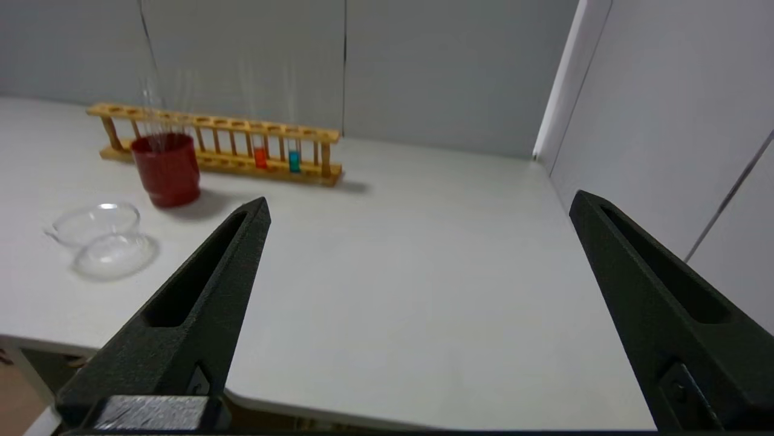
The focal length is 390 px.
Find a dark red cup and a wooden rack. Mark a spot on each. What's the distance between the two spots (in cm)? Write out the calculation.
Dark red cup: at (167, 167), depth ~ 53.3 cm
Wooden rack: at (321, 173), depth ~ 66.6 cm
Offset in the image plane ~ 18.7 cm
Depth offset = 66.6 - 53.3 = 13.3 cm
Straight-line distance = sqrt(offset in the image plane**2 + depth offset**2) = sqrt(18.7**2 + 13.3**2) = 22.9 cm
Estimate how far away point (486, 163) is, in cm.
79.1
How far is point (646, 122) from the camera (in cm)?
46.0
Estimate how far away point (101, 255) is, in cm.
47.9
